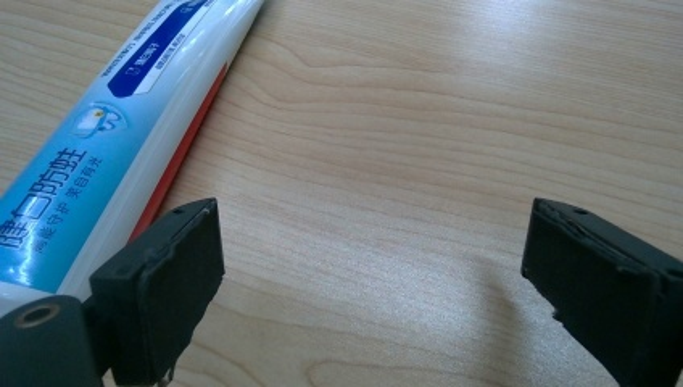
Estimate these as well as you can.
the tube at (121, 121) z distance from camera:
0.114 metres
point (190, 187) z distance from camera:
0.137 metres
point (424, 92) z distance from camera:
0.154 metres
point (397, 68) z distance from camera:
0.163 metres
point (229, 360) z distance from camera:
0.105 metres
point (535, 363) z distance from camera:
0.100 metres
